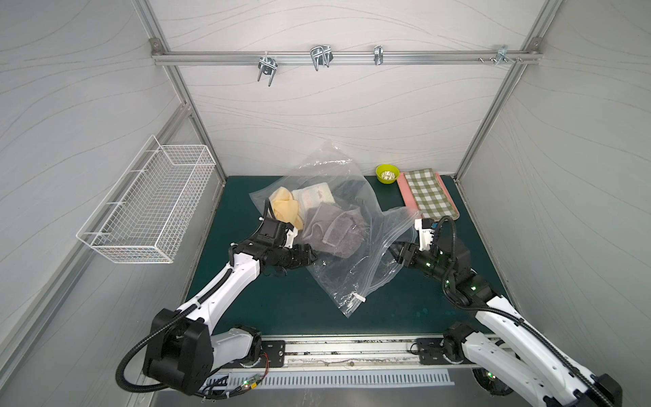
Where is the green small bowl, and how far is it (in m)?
(386, 173), 1.214 m
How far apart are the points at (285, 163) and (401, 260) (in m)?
0.745
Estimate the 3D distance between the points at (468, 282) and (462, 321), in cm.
19.7
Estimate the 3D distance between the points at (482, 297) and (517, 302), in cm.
53.0
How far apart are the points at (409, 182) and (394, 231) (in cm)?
53.5
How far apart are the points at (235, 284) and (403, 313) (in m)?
0.580
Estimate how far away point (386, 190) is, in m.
1.205
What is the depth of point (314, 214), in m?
0.977
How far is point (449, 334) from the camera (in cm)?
67.7
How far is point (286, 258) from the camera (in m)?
0.718
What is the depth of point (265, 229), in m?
0.669
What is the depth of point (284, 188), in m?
1.151
